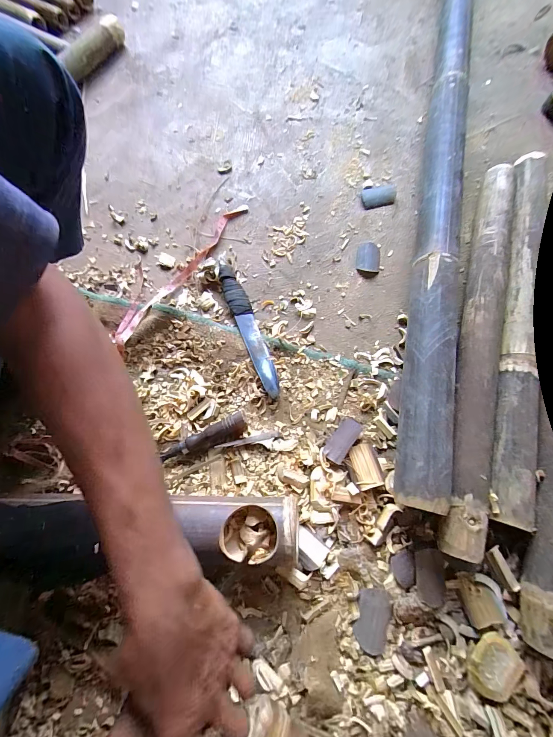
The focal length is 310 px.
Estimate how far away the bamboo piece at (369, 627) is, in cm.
41.0
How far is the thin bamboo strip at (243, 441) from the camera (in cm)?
48.3
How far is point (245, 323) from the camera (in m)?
0.522
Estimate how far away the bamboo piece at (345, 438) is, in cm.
47.7
